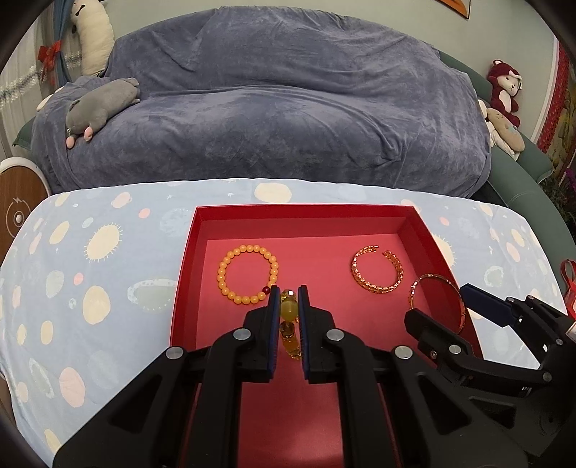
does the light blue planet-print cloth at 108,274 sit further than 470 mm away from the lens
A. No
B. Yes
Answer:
A
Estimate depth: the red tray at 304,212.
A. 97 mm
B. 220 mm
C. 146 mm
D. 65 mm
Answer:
B
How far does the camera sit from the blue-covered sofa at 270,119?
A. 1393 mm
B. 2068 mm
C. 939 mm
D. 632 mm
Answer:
D
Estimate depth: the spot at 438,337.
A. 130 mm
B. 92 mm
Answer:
B
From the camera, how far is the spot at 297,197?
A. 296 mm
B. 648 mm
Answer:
A
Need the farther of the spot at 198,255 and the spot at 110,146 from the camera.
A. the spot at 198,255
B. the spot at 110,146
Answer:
B
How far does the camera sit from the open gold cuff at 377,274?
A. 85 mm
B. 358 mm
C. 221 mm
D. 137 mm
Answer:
C
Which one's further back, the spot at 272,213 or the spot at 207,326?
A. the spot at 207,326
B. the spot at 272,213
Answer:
B
